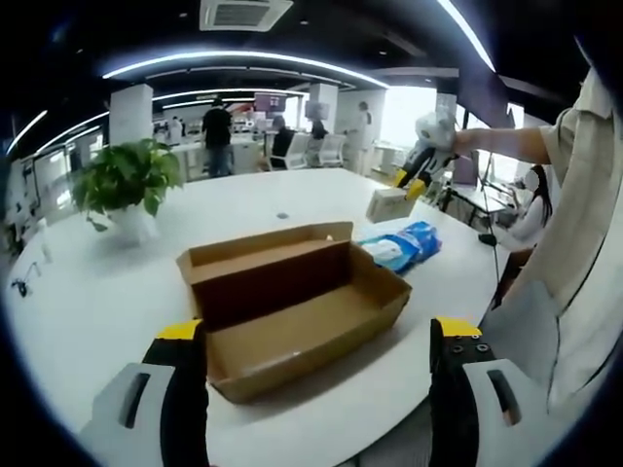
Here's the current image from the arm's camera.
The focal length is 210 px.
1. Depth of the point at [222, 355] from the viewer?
About 0.23 meters
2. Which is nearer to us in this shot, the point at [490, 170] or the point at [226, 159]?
The point at [490, 170]
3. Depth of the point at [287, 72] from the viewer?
About 4.27 meters
